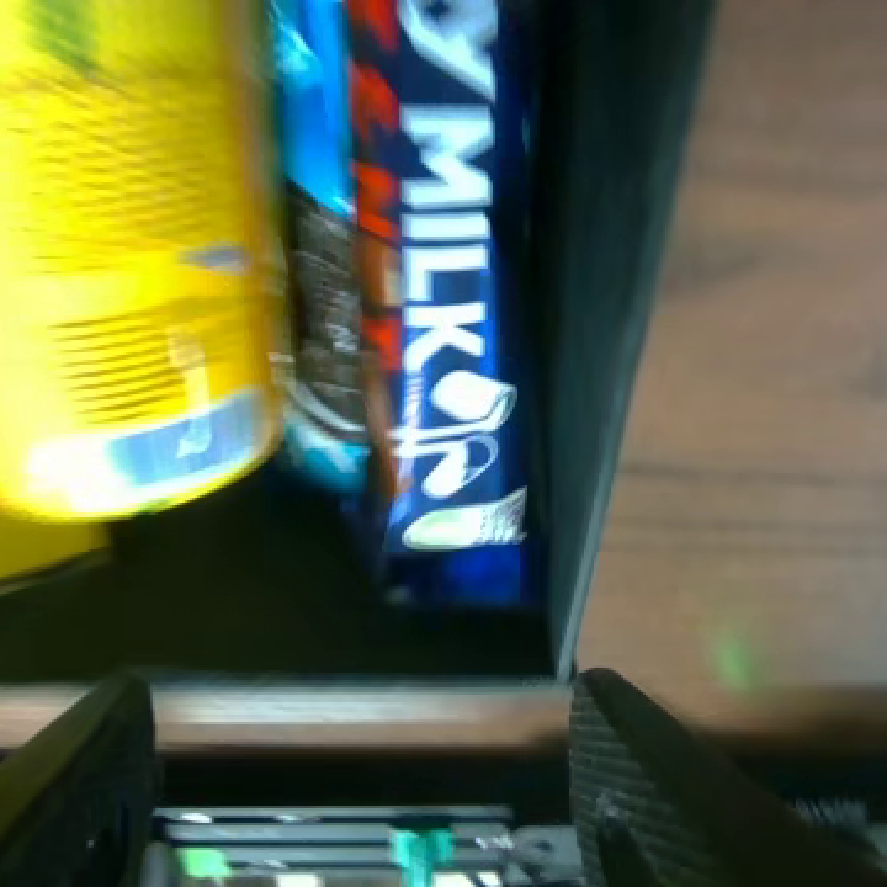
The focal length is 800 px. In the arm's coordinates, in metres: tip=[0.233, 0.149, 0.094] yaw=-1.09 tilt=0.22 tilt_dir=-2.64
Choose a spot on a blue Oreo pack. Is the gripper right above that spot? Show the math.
Blue Oreo pack: pixel (437, 77)
Where the gripper would land: (354, 466)
Gap right in the image ≈ 0.010 m
Gap up in the image ≈ 0.061 m
Image right, in the arm's axes = (cos(yaw), sin(yaw)) = (cos(-1.09), sin(-1.09)) = (0.462, -0.887)
Image up, in the arm's axes = (-sin(yaw), cos(yaw)) = (0.887, 0.462)
Move = gap right · image right + gap up · image up = 0.010 · (0.462, -0.887) + 0.061 · (0.887, 0.462) = (0.059, 0.019) m
Goal = tip + move = (0.233, 0.149) + (0.059, 0.019) = (0.292, 0.168) m
Distance to move = √(0.059² + 0.019²) = 0.062 m
Lined up (within 0.02 m)? 0.062 ≥ 0.02, so no
